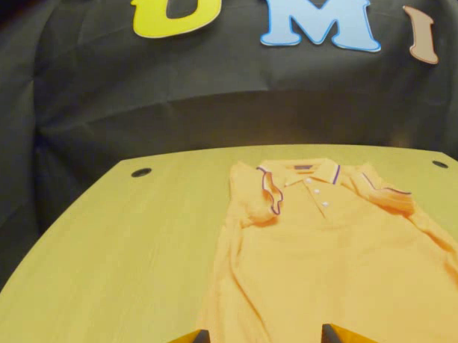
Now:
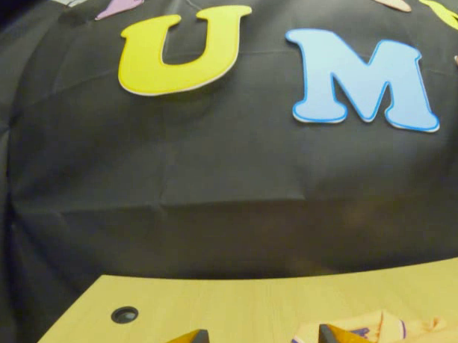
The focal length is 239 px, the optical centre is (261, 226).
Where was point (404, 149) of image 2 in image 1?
[348, 62]
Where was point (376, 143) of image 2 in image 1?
[325, 57]
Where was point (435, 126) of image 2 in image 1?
[376, 48]
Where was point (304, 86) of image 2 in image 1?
[269, 24]
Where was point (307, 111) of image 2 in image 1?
[270, 39]
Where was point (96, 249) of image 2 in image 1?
[115, 143]
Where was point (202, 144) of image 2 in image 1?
[198, 62]
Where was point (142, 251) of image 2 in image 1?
[152, 140]
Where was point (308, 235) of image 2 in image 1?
[274, 118]
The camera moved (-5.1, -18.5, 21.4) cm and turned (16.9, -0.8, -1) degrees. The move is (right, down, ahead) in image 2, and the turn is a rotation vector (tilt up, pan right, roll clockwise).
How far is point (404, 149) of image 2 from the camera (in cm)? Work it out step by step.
Same point in image 1: (348, 62)
Lens distortion: too large to triangulate
Estimated depth ~ 45.7 cm
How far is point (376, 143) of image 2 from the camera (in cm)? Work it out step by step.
Same point in image 1: (325, 57)
Lens distortion: too large to triangulate
Estimated depth ~ 45.5 cm
